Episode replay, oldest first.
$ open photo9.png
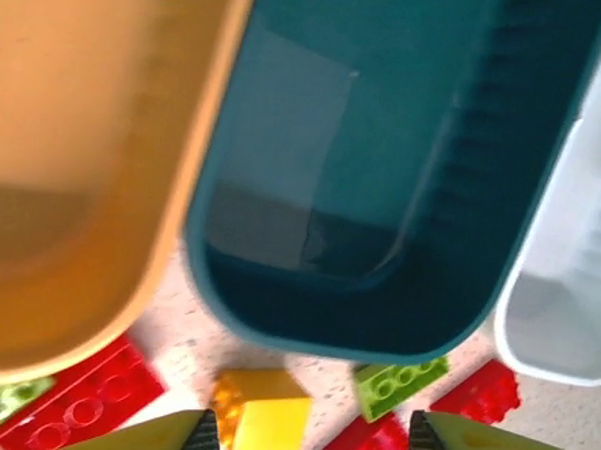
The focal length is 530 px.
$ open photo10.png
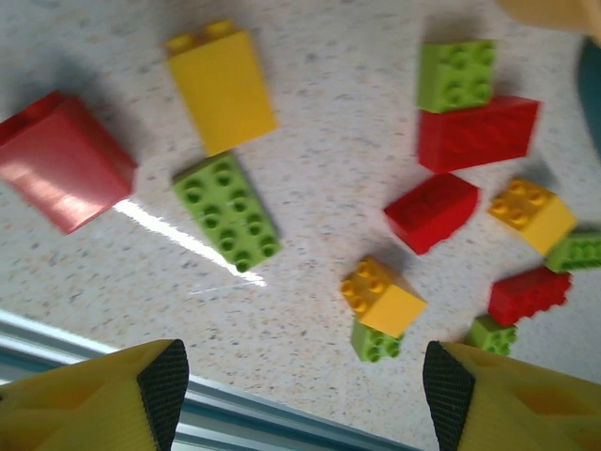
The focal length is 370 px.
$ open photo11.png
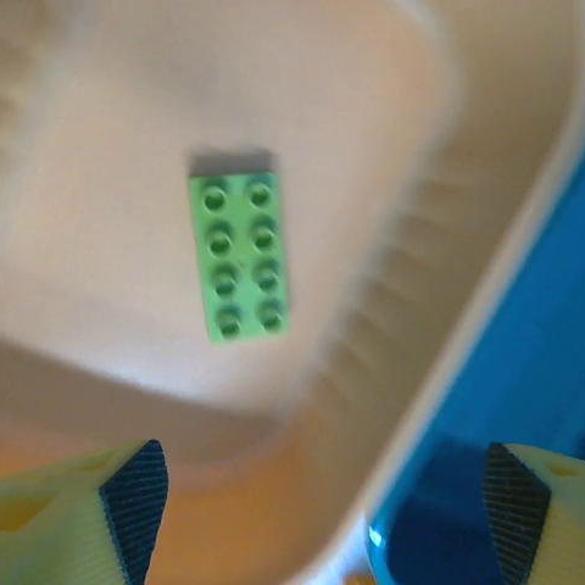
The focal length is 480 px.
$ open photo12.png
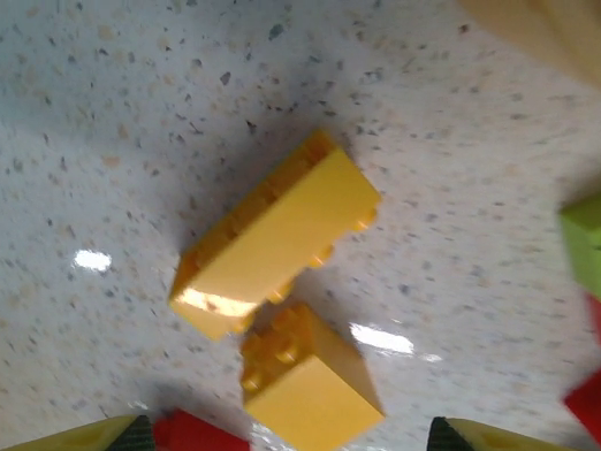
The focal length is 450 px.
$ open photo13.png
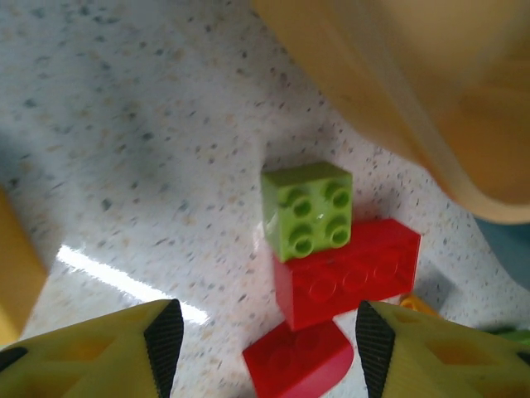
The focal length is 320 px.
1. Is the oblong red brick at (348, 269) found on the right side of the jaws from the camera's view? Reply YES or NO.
YES
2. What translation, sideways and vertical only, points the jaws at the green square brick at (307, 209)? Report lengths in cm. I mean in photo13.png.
right: 1.4, up: 1.4
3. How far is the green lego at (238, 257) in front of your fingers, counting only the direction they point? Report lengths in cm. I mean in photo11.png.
9.5
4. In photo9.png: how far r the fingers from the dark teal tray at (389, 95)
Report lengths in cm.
21.3
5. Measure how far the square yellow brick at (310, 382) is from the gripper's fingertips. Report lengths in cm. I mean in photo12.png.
5.0
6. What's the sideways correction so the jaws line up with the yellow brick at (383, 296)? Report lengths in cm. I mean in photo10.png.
right: 4.6
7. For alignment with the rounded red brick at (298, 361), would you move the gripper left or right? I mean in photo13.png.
right
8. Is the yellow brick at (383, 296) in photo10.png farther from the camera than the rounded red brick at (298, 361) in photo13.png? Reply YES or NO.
YES
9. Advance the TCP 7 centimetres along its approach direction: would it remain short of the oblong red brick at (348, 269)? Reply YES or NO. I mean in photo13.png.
NO
